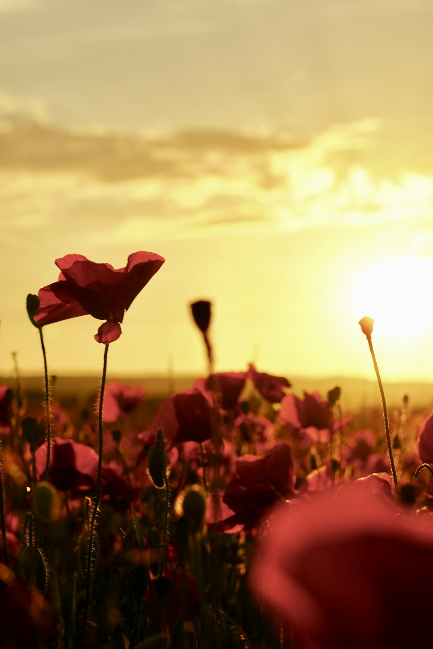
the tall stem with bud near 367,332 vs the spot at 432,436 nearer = tall stem with bud near 367,332
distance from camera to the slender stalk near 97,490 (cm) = 67.4
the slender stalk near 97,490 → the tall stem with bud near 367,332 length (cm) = 19.8
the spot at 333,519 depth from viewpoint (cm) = 41.7
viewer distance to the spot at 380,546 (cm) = 41.1
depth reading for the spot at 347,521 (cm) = 41.6
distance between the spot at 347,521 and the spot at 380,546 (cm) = 1.6
